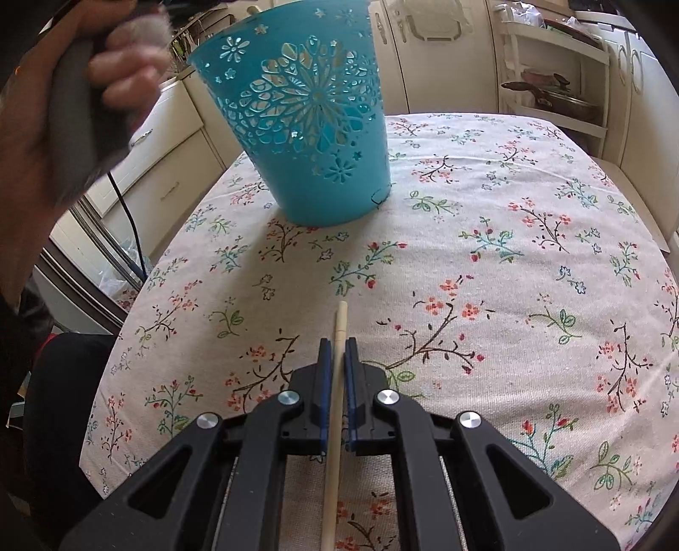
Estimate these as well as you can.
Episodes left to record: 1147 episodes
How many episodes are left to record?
There are 1147 episodes left to record.

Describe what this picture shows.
A black two-fingered gripper holds a thin pale stick over a table with a printed cloth, with a teal container standing on it, a person's hand at the upper left and white cabinets behind.

Work out whether the surface at <429, 126> or the desk at <509, 254> is the more distant one. Use a full sentence.
Of the surface at <429, 126> and the desk at <509, 254>, the one with the larger depth is the surface at <429, 126>.

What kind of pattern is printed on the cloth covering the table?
Small floral sprigs

What's the z-distance of the surface at <311, 155> from the camera? [centimetres] Tell me briefly.
The depth of the surface at <311, 155> is 14.7 centimetres.

Which is nearer to us in this shot, the surface at <471, 486> or the bucket at <306, 127>? Use a full sentence.
Of the two, the surface at <471, 486> and the bucket at <306, 127>, the one nearest the camera is the surface at <471, 486>.

